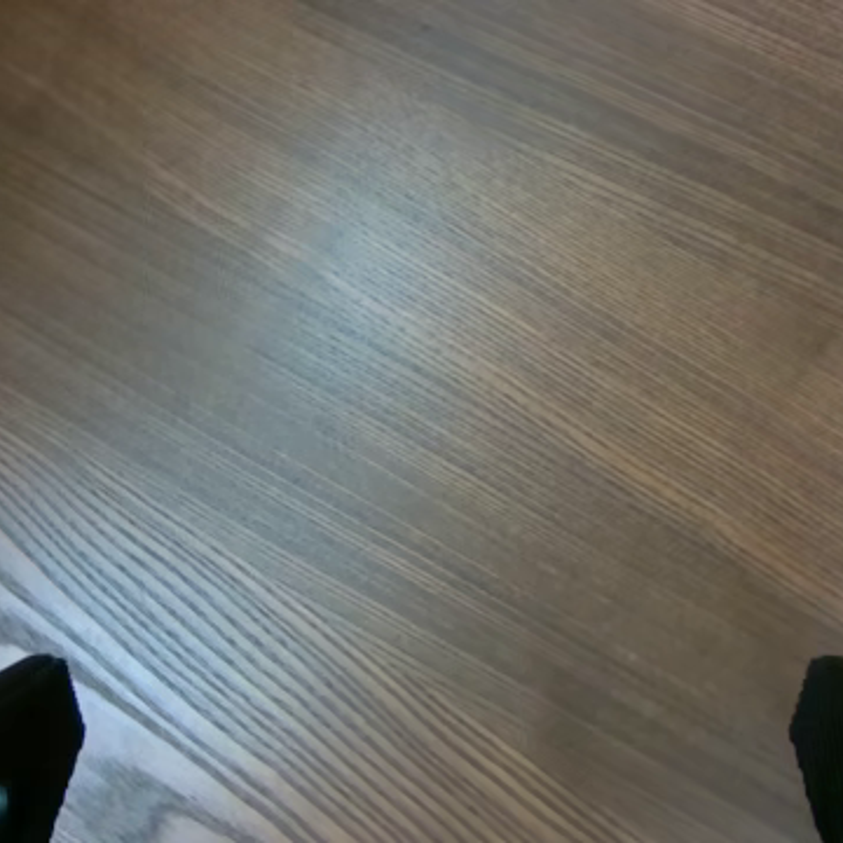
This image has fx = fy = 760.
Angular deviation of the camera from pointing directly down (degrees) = 10
